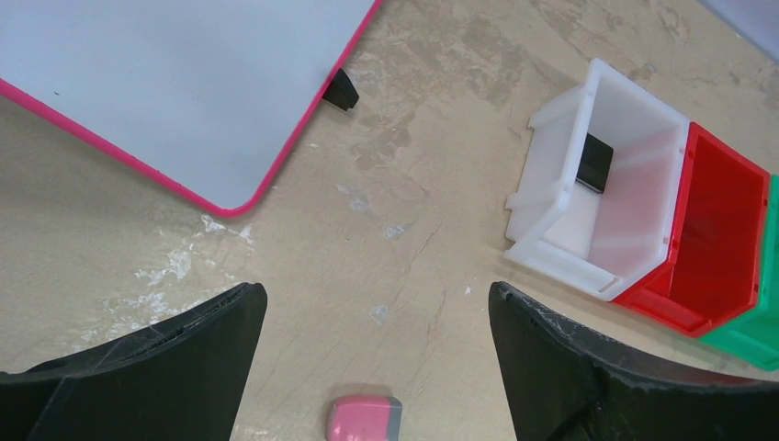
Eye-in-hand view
Q1. Does the pink eraser lie on the left-hand or right-hand side of the gripper?
A1. left

Q2. In 3D, how far are the fingertips from the white bin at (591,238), in mm?
A2. 336 millimeters

Q3. How far does the hand have to reach forward to get level with the pink eraser, in mm?
A3. 11 millimeters

